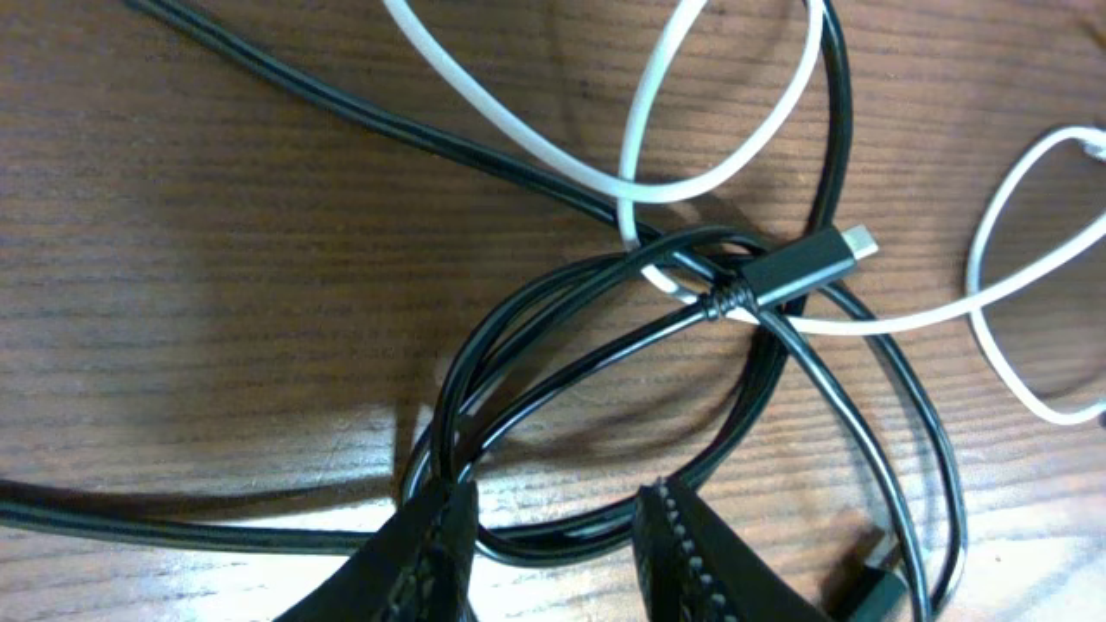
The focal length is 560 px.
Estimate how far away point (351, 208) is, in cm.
10.7
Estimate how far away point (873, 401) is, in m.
0.16
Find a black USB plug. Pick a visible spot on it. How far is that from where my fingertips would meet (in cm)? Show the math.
Where the fingertips would meet: at (551, 510), depth ≈ 9.5 cm
Black USB plug: at (816, 260), depth ≈ 12.3 cm
Forward = object depth - fingertip depth = 12.3 - 9.5 = 2.8 cm
Right of the fingertips ≈ 5.8 cm
Down from the fingertips ≈ -4.5 cm
Total distance = √(forward² + right² + down²) = √(2.8² + 5.8² + (-4.5)²) = 7.9 cm
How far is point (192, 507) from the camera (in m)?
0.10
